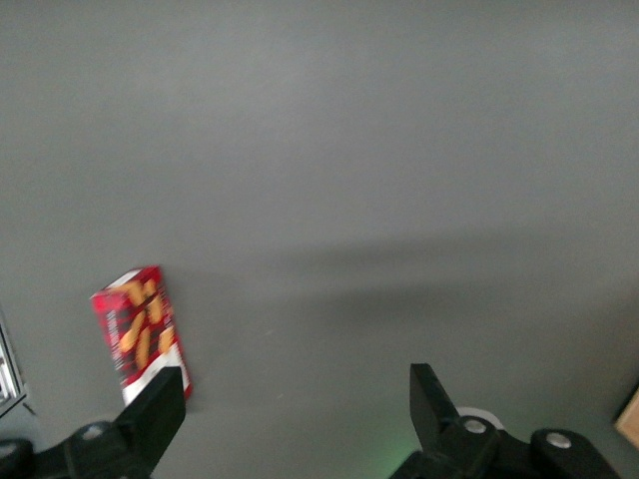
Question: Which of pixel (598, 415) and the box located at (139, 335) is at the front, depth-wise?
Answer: box located at (139, 335)

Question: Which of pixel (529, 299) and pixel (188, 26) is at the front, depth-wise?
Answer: pixel (188, 26)

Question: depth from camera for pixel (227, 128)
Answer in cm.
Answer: 51.6

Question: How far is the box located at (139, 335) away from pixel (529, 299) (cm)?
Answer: 56.2

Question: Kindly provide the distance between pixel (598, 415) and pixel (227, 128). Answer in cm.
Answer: 74.3

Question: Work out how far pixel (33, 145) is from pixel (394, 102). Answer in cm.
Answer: 48.6

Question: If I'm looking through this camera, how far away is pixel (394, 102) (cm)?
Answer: 51.2

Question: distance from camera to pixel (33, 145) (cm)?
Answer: 51.5

